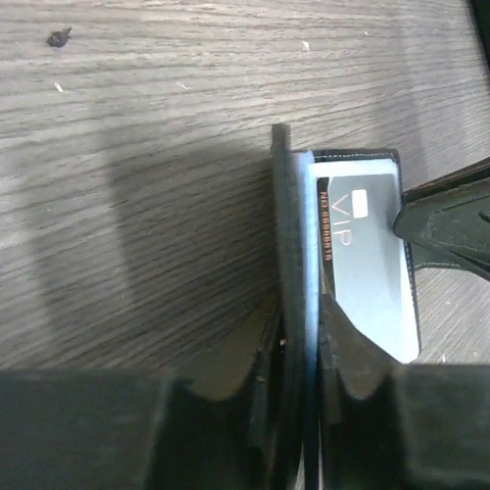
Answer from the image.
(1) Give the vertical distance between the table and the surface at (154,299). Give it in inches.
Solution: 0.0 inches
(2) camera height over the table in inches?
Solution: 4.5 inches
